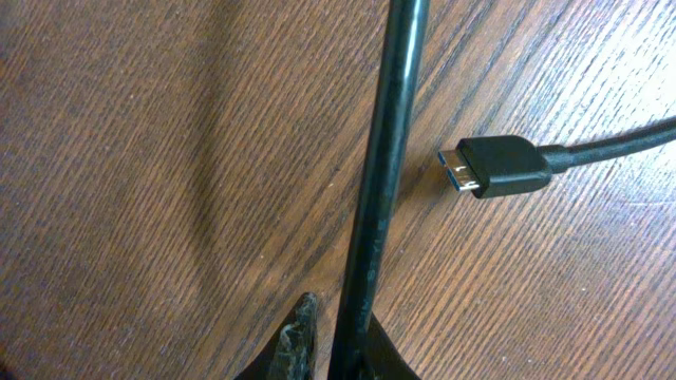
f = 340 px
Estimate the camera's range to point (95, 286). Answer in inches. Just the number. 4.5
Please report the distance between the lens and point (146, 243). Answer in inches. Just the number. 4.5
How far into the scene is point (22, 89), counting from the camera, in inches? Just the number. 4.5
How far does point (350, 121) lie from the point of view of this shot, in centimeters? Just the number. 10.9
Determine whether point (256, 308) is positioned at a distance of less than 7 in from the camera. Yes
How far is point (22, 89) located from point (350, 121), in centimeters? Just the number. 11.1
